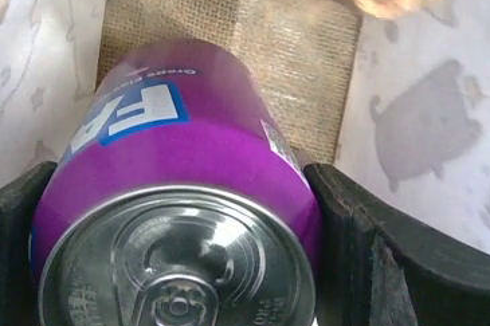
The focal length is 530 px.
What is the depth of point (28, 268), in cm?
11.7
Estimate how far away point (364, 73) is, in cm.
23.9
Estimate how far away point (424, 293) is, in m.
0.07
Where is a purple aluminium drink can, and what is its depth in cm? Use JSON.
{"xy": [175, 250], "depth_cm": 10.2}
